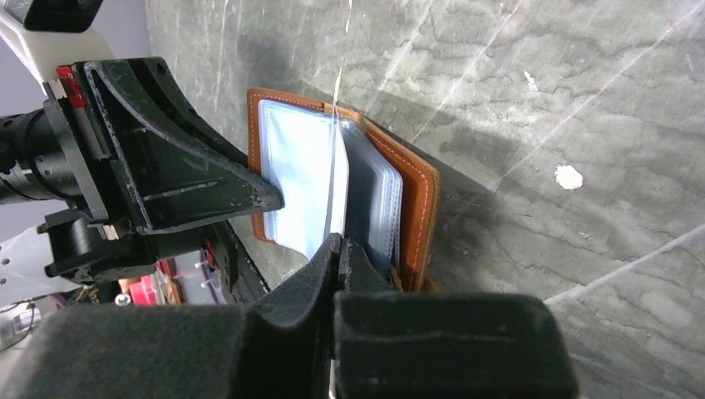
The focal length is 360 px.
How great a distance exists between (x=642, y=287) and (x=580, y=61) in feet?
0.201

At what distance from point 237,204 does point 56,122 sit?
102mm

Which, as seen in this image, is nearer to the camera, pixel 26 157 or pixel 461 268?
pixel 461 268

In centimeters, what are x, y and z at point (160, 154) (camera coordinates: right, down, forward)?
(-11.9, -2.6, 21.5)

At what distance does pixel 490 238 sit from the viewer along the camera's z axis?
12.8 cm

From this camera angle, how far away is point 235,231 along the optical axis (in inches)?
15.23

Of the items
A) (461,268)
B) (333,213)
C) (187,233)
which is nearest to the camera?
(461,268)

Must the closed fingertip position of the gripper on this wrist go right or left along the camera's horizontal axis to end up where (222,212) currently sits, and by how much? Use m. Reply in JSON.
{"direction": "left", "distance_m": 0.080}

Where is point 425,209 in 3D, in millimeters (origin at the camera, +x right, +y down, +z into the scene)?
(24, 4, 133)

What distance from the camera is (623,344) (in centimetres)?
9.9

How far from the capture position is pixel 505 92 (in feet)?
0.368

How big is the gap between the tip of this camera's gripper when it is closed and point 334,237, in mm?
10

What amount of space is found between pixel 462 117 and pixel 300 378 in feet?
0.331

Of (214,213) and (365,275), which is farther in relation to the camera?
(214,213)

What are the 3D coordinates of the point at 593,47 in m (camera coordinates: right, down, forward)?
(0.060, -0.038, 0.091)

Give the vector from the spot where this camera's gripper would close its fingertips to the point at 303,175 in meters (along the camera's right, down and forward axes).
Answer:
(-0.026, -0.031, 0.057)

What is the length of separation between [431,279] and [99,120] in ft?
0.633

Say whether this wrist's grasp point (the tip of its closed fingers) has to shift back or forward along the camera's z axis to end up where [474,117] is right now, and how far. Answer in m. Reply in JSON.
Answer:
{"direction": "back", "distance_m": 0.026}

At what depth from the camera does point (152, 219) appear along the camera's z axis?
0.219 m

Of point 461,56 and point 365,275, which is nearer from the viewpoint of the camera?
point 365,275

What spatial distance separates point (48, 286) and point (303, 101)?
343 mm

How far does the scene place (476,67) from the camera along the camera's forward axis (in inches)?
4.65

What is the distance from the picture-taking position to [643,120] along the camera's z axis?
0.086 m

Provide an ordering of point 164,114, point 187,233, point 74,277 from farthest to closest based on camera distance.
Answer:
point 187,233 > point 74,277 > point 164,114

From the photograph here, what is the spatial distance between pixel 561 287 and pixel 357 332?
10.2cm

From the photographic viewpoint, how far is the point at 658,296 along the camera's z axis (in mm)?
91

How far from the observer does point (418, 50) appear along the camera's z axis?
0.136 m
